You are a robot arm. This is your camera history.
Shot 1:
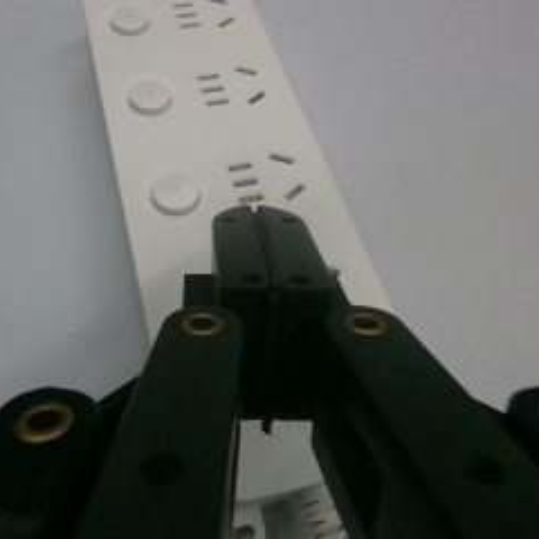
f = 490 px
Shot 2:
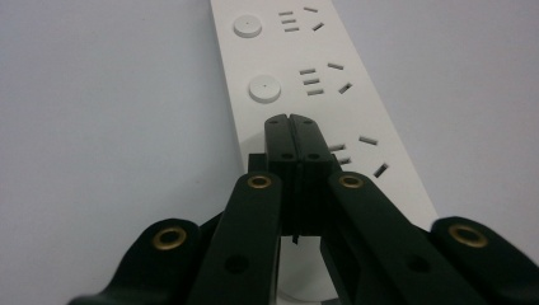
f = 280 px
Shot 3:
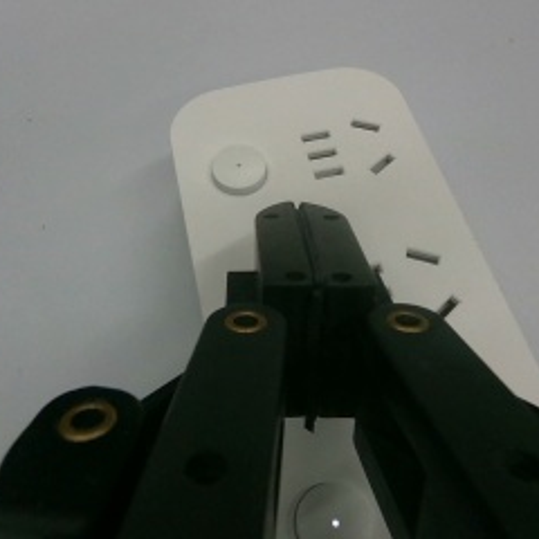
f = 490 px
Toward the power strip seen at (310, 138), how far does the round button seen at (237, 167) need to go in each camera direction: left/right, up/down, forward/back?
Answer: right: 0.020 meters, then up: 0.009 meters, then forward: 0.007 meters
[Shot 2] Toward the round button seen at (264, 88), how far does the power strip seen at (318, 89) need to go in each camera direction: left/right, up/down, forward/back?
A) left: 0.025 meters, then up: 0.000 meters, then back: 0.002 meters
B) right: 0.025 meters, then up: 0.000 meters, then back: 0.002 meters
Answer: A)
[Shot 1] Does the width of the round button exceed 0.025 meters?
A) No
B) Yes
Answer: A)
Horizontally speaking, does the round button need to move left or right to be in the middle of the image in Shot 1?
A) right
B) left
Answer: A)
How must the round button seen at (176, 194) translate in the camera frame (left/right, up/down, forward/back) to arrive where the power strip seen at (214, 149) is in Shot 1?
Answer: right: 0.012 meters, then up: 0.017 meters, then forward: 0.011 meters
